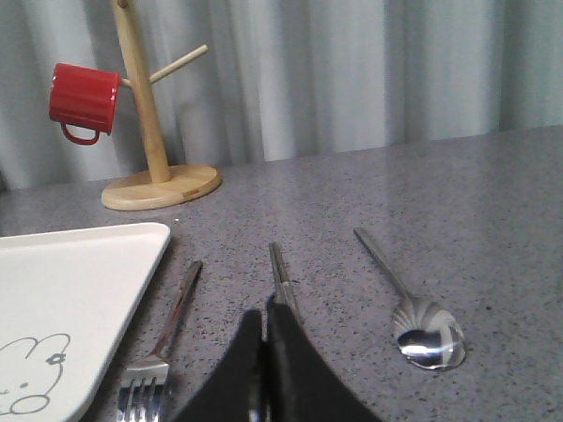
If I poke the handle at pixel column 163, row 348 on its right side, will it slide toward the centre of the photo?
No

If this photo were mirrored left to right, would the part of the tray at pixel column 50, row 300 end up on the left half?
No

